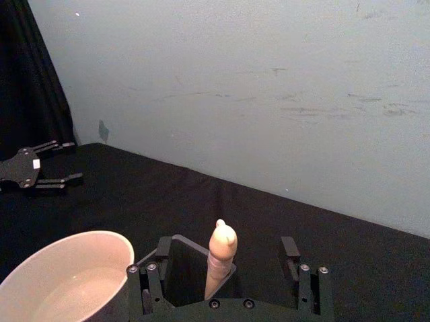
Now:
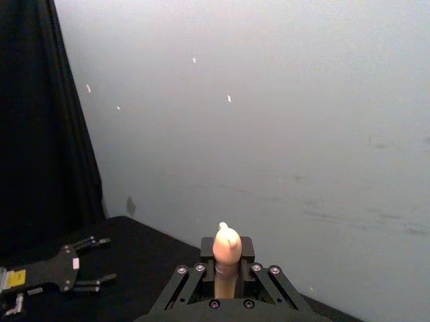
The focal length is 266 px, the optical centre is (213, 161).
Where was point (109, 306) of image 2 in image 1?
[82, 215]
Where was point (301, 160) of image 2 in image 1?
[280, 47]
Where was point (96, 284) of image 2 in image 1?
[60, 182]
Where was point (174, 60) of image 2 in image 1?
out of view
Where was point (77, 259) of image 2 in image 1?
[37, 160]
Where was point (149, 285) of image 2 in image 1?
[124, 196]
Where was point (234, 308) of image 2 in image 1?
on the gripper
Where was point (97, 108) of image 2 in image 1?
[54, 18]
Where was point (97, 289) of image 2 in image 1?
[61, 186]
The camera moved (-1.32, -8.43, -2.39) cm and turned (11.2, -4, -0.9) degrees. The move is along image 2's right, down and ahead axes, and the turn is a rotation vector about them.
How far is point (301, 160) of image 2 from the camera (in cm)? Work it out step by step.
Match in image 1: (280, 47)
Lens distortion: small
With the camera's turn undone = (280, 47) rotated by (-11.2, 4, 0.9) degrees = (297, 104)
Parallax in y = 104 − 160 = -56 px
Pixels from centre = 104 − 161 = -57 px
Depth = (focal length × move down − pixels from centre × move ahead) ÷ parallax = (266 × (-8.43) − (-57) × (-2.39)) ÷ (-56) = (-2242.38 − 136.23) ÷ (-56) = -2378.61 ÷ (-56) = 42.5 cm
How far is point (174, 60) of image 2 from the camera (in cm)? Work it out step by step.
Match in image 1: out of view, so can't triangulate
Depth ≈ 56.7 cm
